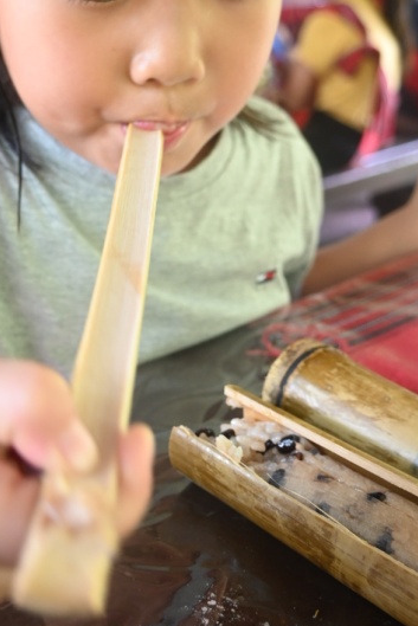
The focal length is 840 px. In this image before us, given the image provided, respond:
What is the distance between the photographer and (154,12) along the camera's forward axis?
59 cm

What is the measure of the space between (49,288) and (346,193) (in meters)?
1.53

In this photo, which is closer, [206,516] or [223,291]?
[206,516]

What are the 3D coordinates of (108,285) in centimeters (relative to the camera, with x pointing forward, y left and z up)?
(41, 5, 1)

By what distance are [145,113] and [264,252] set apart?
42 cm

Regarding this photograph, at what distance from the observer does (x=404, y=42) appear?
2791 mm

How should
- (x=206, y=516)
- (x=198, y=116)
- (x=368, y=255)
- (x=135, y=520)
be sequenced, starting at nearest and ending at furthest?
1. (x=135, y=520)
2. (x=206, y=516)
3. (x=198, y=116)
4. (x=368, y=255)

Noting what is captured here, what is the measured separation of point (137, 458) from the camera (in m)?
0.31

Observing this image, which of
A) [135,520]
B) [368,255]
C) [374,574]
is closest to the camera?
[135,520]

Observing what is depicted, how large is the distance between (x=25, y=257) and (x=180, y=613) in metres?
0.47

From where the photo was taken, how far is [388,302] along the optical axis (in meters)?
0.89

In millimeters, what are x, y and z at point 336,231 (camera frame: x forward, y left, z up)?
(2084, -317, 204)

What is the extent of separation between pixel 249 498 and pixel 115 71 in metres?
0.33

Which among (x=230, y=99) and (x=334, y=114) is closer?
(x=230, y=99)

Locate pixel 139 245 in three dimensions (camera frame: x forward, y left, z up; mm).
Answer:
(476, 40, 39)

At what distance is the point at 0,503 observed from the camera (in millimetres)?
308

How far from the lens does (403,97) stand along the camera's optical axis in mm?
3101

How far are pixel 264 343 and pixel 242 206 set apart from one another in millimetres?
282

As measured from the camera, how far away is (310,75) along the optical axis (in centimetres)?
245

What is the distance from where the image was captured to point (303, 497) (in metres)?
0.53

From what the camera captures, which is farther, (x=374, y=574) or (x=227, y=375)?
(x=227, y=375)

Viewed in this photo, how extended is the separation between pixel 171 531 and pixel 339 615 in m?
0.12

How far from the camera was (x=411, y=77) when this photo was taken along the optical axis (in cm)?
304
